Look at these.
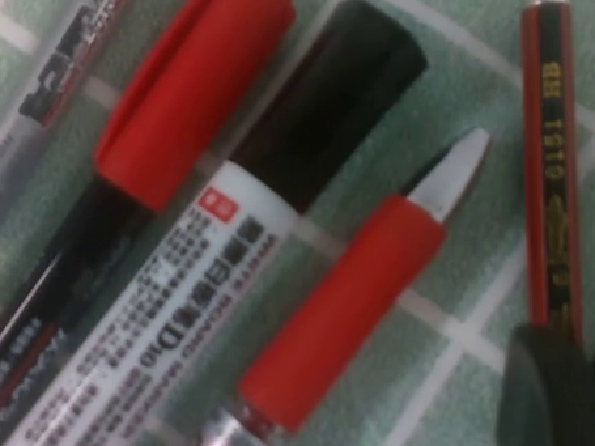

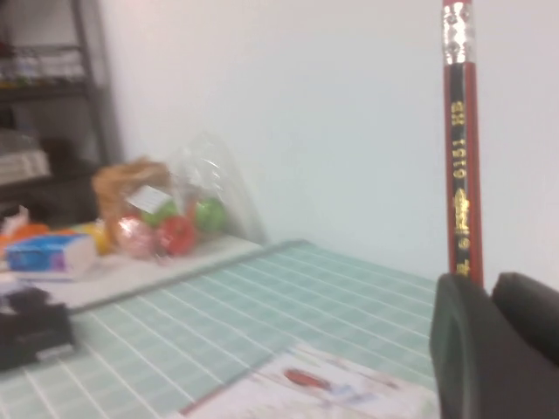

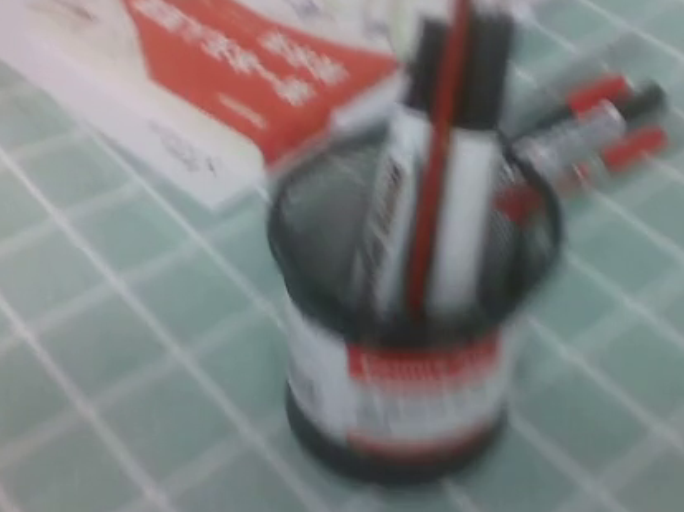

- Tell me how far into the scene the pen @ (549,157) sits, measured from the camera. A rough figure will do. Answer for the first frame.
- 5 inches.
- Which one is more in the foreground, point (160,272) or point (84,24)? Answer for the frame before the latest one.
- Point (160,272).
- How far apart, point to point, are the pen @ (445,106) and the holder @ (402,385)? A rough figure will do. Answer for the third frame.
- 3 inches.
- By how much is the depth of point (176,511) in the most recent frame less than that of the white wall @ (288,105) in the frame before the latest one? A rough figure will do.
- 23 inches.
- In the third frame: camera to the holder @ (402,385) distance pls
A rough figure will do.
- 12 inches.
